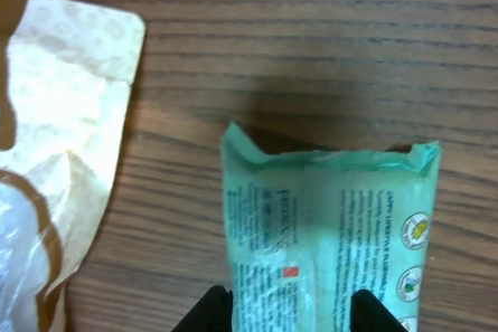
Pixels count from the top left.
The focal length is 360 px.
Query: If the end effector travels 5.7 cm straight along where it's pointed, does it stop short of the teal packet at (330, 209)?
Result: Nope
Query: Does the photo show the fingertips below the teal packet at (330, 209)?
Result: Yep
